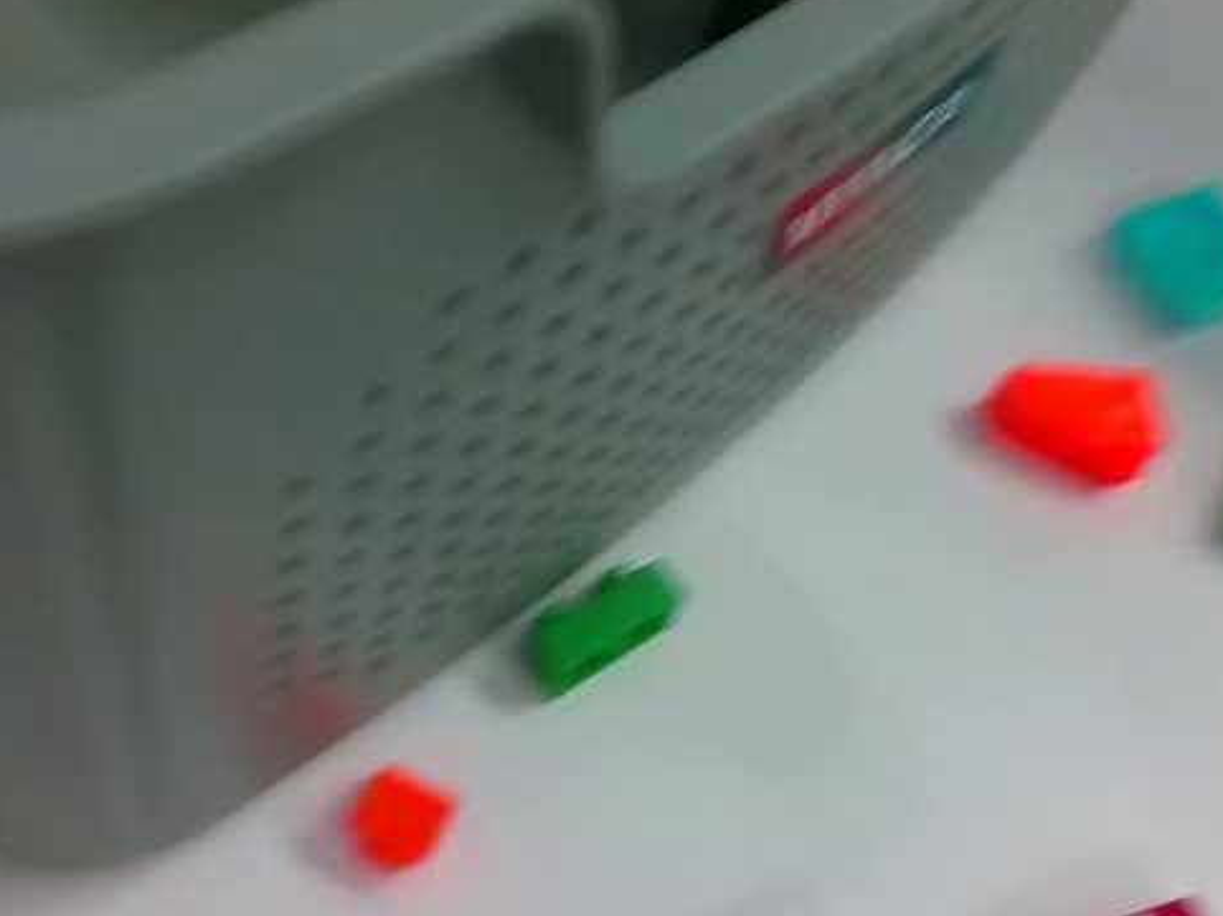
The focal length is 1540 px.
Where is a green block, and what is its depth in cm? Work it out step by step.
Location: (579, 638)
Edges: (531, 666), (672, 579)
Apparent size = √((672 - 531)² + (666 - 579)²) = 166 px
Actual size ≈ 3.3 cm
Distance = focal length · actual size / apparent size = 1540 · 3.3 / 166 = 30.6 cm
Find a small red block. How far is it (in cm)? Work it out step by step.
Location: (399, 818)
Edges: (374, 863), (418, 781)
Apparent size = √((418 - 374)² + (863 - 781)²) = 93 px
Actual size ≈ 1.7 cm
Distance = focal length · actual size / apparent size = 1540 · 1.7 / 93 = 28.2 cm
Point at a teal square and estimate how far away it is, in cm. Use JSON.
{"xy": [1193, 257], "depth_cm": 37.3}
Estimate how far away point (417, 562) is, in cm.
22.9
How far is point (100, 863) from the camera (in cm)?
26.3
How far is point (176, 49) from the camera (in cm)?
36.5
